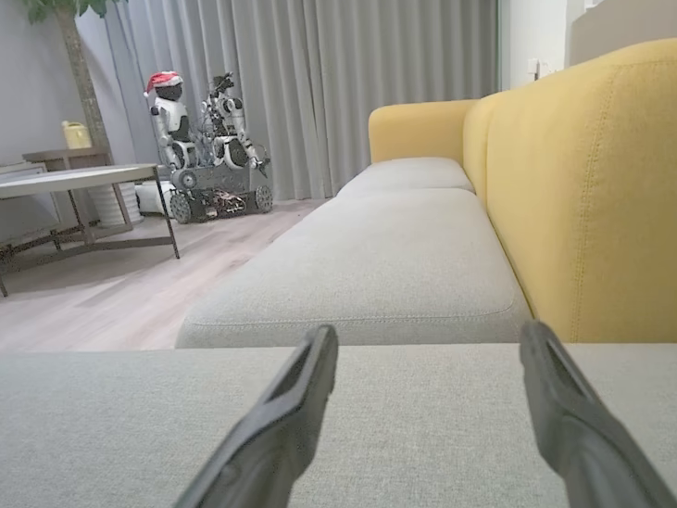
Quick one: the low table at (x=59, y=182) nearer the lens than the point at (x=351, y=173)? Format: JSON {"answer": true}
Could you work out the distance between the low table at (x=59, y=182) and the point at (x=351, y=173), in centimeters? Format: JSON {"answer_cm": 220}
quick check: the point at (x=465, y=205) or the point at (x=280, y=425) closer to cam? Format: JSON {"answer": "point at (x=280, y=425)"}
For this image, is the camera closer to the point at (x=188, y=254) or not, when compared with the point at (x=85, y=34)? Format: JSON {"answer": true}
